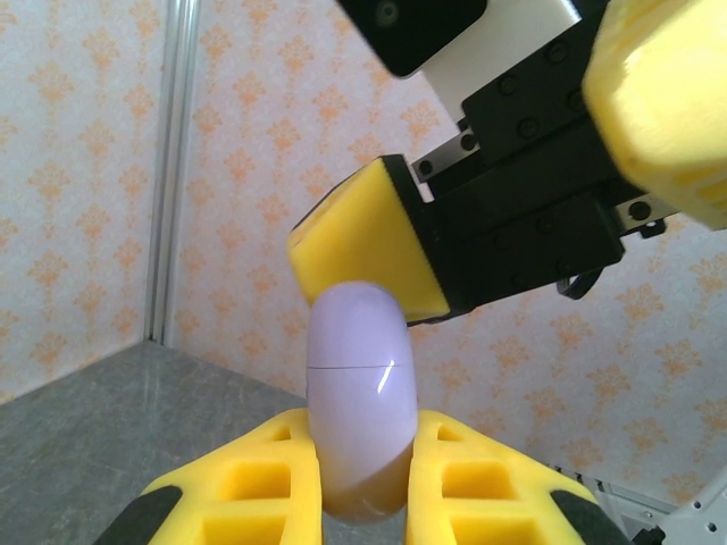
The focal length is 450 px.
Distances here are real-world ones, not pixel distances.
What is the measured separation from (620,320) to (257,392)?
55.4 centimetres

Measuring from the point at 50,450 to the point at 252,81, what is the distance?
0.58 m

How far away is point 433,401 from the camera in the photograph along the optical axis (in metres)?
0.72

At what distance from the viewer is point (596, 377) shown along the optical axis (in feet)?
2.11

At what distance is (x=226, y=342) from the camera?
82.5 cm

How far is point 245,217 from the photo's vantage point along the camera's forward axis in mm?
763

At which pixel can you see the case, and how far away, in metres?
(361, 420), 0.072 metres

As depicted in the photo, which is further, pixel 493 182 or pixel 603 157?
pixel 493 182

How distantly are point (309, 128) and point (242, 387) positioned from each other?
42.7 cm

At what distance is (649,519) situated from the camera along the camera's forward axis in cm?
60.5

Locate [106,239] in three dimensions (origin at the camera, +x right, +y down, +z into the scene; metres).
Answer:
(-0.400, -0.055, 0.705)

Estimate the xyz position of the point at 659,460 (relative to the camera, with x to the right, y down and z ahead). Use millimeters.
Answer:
(435, 270, 639)

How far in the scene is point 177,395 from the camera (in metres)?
0.67

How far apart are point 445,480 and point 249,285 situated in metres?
0.75

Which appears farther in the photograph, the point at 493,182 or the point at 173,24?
the point at 173,24

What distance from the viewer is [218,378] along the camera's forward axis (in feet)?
2.41

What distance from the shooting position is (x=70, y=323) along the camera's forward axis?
683mm

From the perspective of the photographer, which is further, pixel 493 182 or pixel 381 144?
pixel 381 144
